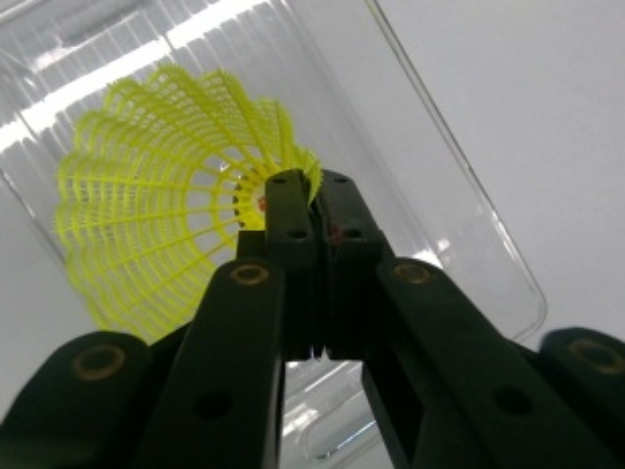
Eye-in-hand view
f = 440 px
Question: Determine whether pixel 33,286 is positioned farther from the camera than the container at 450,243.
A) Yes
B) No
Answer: B

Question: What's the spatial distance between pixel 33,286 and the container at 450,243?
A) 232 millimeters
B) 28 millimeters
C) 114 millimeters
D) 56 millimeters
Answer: A

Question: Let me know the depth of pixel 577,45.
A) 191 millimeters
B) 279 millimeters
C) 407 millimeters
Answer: B

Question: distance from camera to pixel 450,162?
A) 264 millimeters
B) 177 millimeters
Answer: A

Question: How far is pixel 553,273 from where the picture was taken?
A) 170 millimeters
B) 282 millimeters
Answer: B

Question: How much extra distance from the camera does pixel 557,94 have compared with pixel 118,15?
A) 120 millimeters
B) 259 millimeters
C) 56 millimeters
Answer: C

